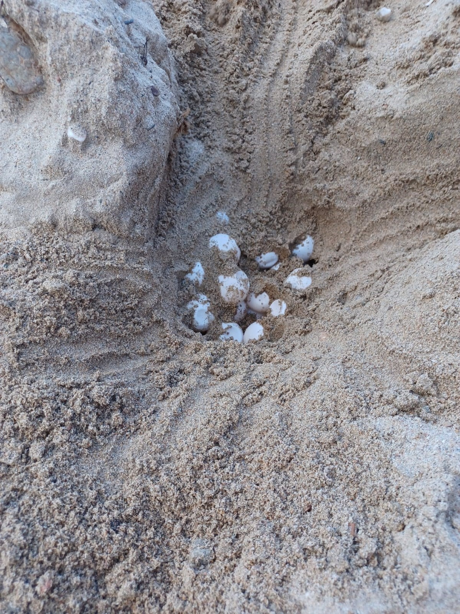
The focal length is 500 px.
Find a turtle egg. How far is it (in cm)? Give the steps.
Pixel: (201, 314)
Opposite edges: (199, 294), (203, 332)
Apparent span = sqrt((203 - 199)^2 + (332 - 294)^2) = 38 px
Physical span ≈ 4.4 cm
Depth = focal length * physical span / apparent span = 500 * 4.4 / 38 = 57.9 cm
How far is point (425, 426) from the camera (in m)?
0.42
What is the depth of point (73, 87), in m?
0.48
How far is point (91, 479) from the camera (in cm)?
39.1
